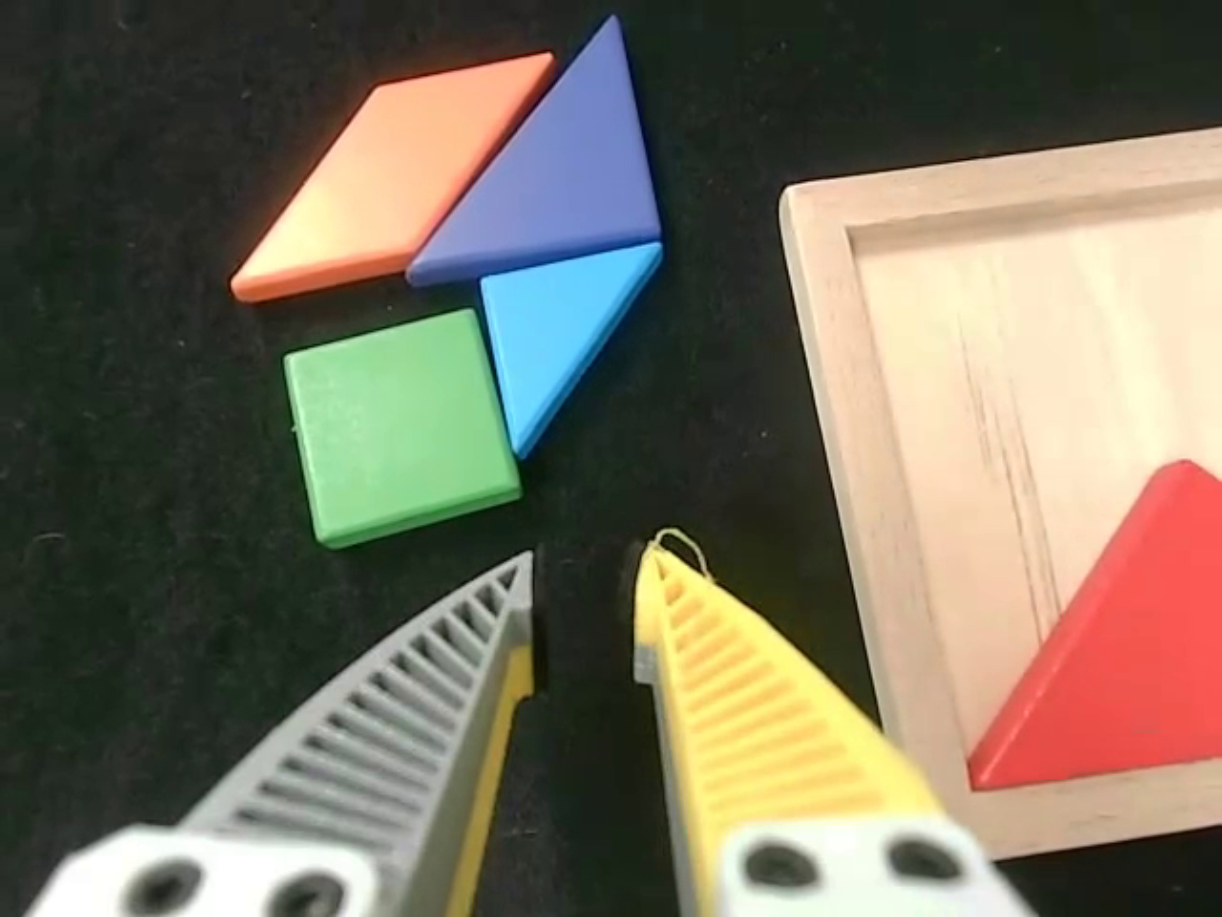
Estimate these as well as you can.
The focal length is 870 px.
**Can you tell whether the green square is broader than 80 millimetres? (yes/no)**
No

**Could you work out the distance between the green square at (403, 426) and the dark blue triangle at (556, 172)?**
54 millimetres

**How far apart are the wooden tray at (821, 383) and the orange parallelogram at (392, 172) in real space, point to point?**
87 millimetres

